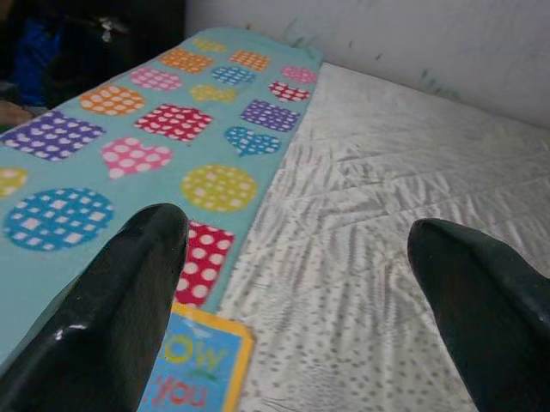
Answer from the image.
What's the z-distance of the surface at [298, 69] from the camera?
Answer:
45.7 inches
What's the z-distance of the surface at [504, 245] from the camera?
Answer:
3.0 inches
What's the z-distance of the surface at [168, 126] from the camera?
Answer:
29.4 inches
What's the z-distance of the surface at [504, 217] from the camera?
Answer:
29.5 inches
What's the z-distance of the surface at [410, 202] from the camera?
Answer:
28.4 inches
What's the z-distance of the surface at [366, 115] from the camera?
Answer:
39.9 inches
